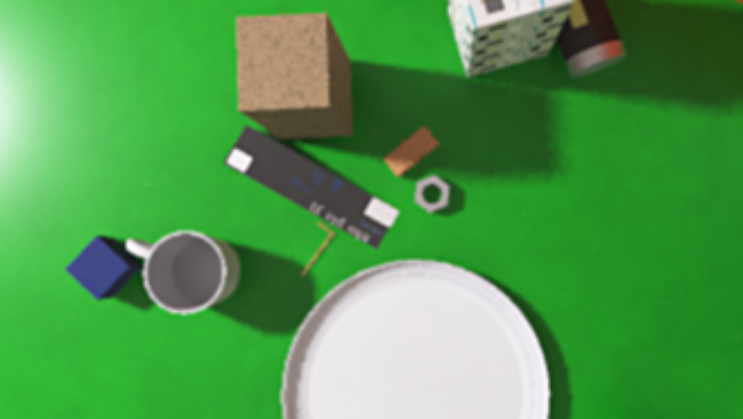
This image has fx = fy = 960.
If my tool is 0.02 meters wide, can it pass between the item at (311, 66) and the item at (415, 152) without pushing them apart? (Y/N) Y
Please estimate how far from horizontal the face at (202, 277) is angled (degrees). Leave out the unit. 0
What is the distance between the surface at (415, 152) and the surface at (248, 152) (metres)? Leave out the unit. 0.17
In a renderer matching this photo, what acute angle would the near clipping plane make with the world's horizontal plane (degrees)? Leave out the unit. 5
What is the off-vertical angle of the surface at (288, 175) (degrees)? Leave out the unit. 79
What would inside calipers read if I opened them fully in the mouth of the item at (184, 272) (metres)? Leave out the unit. 0.07
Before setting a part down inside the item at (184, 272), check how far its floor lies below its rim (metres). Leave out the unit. 0.07
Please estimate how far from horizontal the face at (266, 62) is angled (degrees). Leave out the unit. 0
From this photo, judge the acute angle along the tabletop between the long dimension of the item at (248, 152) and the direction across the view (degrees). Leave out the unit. 30
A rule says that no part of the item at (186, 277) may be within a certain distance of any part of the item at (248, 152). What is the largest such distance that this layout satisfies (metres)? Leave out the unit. 0.07
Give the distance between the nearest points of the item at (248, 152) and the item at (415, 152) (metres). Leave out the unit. 0.03
